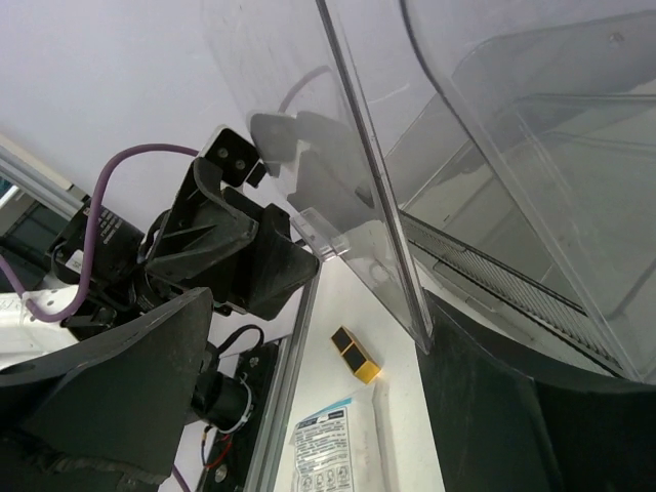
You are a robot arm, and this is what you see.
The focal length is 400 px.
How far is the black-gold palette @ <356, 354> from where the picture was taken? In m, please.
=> Approx. 0.437 meters.
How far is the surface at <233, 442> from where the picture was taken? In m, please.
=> Approx. 0.505 meters.
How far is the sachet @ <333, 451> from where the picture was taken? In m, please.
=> Approx. 0.347 meters.
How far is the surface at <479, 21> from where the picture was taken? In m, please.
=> Approx. 0.426 meters.
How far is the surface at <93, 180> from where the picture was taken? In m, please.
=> Approx. 0.697 meters.
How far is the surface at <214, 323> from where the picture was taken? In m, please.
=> Approx. 0.770 meters.
